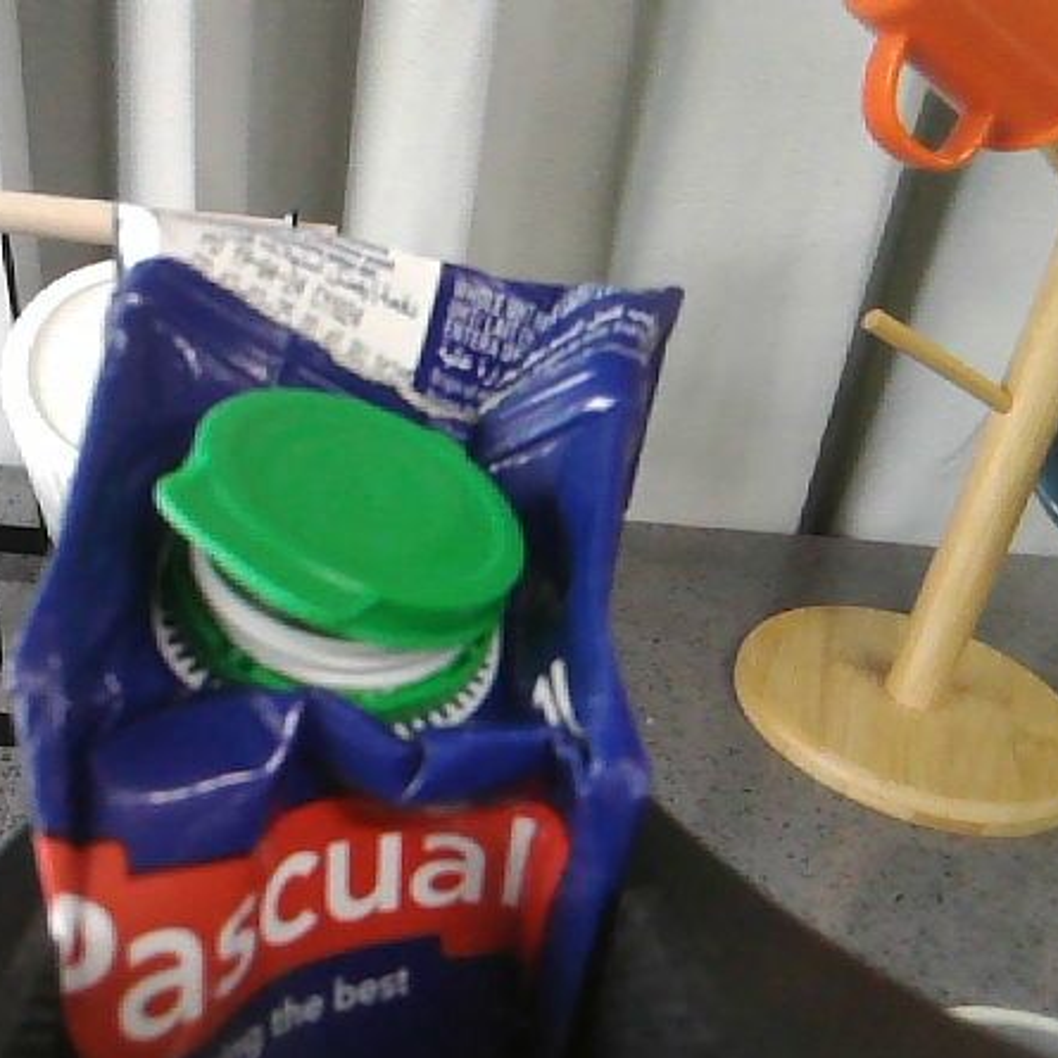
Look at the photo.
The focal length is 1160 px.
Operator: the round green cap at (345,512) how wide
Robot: 2.5 centimeters
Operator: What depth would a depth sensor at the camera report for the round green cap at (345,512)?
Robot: The depth is 8.5 centimeters.
